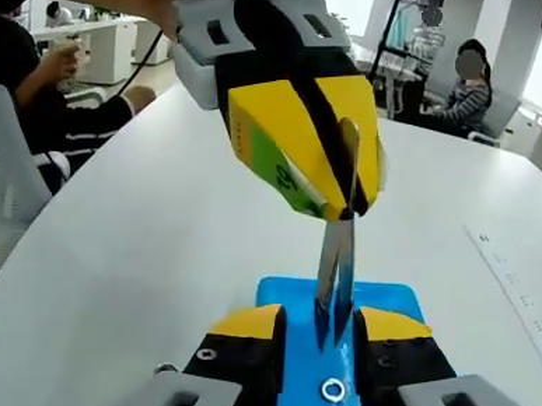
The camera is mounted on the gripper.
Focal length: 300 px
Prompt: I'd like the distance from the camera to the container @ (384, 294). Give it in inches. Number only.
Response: 8.5

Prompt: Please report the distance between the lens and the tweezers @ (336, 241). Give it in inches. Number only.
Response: 3.8

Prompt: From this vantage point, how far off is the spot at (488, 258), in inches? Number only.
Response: 12.7

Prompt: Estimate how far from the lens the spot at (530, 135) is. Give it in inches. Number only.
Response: 79.7

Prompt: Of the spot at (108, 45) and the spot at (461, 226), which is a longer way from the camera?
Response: spot at (108, 45)

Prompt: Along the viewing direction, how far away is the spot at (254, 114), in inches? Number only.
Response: 3.3

